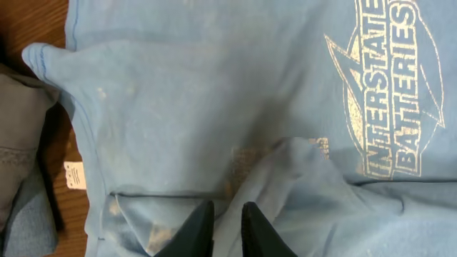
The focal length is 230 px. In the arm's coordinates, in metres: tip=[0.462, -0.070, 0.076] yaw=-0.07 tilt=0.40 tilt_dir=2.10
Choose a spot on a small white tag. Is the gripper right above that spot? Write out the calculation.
Small white tag: at (73, 175)
Where the gripper would land: (253, 160)
Offset right in the image ~ -0.169 m
Offset up in the image ~ -0.028 m
Image right, in the arm's axes = (cos(yaw), sin(yaw)) = (cos(-0.07), sin(-0.07)) = (0.998, -0.070)
Image up, in the arm's axes = (-sin(yaw), cos(yaw)) = (0.070, 0.998)
Move = offset right * image right + offset up * image up = -0.169 * (0.998, -0.070) + (-0.028) * (0.070, 0.998) = (-0.171, -0.016) m
New position = tip + move = (0.462, -0.070) + (-0.171, -0.016) = (0.291, -0.086) m
Length of the move = sqrt((-0.171)**2 + (-0.016)**2) = 0.172 m
Lined up (within 0.02 m)? 0.172 >= 0.02, so no
